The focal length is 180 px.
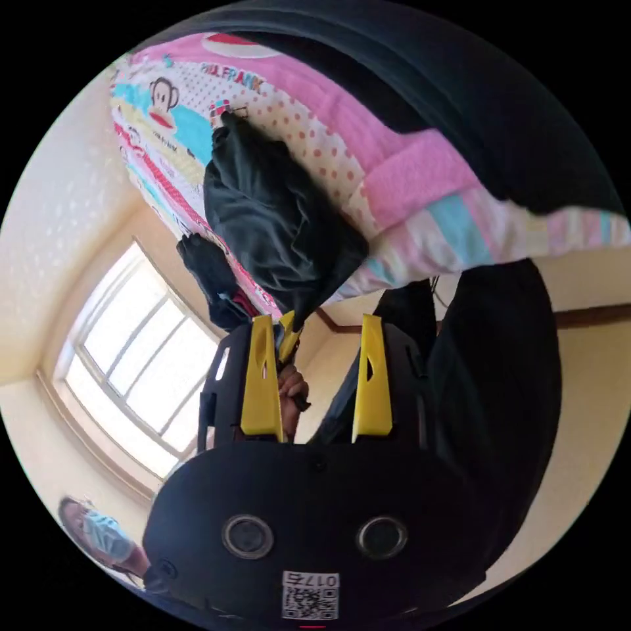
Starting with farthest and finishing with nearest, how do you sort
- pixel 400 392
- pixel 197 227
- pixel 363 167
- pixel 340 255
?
pixel 197 227, pixel 340 255, pixel 363 167, pixel 400 392

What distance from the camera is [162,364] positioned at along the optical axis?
1.527m

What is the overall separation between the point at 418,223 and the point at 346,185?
0.083 metres

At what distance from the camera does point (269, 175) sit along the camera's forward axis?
0.549ft

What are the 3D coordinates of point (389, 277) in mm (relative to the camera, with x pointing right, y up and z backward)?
(84, 50, -197)

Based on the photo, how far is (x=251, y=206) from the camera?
0.720 feet

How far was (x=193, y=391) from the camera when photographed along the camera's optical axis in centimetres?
166.0

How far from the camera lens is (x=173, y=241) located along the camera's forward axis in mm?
1367

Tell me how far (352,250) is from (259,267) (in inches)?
5.82

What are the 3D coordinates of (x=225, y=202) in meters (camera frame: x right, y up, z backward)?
(-0.150, 0.196, -0.247)

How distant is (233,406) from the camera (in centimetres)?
6.4

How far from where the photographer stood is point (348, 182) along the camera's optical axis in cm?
15.1

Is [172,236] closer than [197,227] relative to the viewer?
No

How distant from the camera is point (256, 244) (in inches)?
10.02

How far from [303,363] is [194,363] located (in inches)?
47.41

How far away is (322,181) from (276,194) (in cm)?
5.4

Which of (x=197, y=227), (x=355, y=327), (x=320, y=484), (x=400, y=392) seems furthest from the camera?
(x=355, y=327)

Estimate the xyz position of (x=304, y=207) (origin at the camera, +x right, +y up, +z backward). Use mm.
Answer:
(-12, 117, -169)

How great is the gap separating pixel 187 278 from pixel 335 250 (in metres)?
1.794

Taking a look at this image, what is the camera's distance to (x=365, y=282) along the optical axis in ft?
0.763

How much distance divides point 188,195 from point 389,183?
62.6 cm

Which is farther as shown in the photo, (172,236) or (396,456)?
(172,236)

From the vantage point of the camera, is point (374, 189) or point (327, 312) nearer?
point (374, 189)
